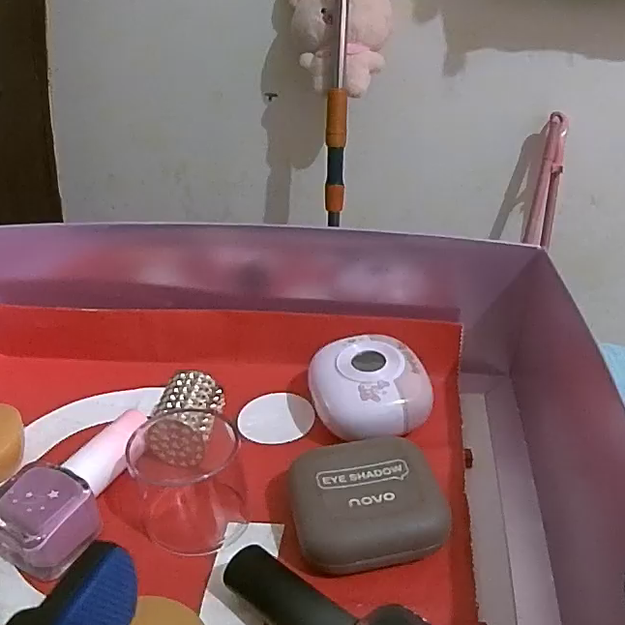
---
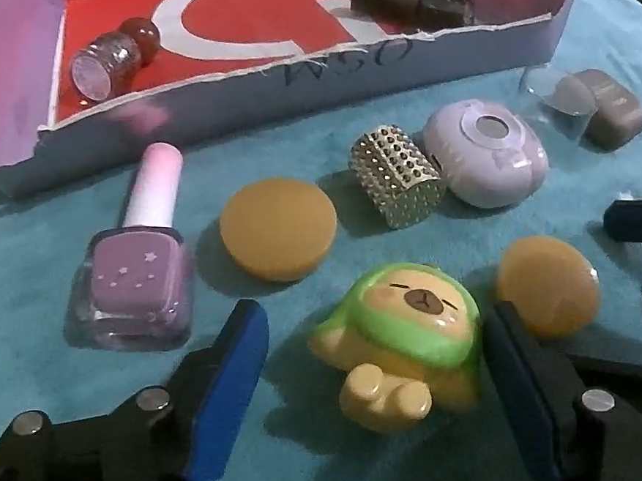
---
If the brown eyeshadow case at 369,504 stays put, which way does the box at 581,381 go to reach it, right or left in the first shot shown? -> left
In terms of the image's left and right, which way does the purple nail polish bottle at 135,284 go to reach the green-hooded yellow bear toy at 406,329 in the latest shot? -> right
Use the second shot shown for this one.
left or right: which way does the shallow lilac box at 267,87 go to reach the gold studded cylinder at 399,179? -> right
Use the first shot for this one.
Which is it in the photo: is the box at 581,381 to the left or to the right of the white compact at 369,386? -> right
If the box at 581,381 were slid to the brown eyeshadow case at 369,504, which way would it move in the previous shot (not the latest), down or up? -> down
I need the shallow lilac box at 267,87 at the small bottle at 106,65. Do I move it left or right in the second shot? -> left
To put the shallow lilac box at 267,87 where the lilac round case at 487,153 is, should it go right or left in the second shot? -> right
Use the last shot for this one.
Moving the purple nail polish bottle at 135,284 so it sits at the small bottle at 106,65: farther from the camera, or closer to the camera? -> farther
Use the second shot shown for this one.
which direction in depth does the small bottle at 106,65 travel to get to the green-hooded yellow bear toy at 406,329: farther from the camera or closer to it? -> closer
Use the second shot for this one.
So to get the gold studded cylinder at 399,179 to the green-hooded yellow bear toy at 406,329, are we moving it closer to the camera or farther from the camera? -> closer
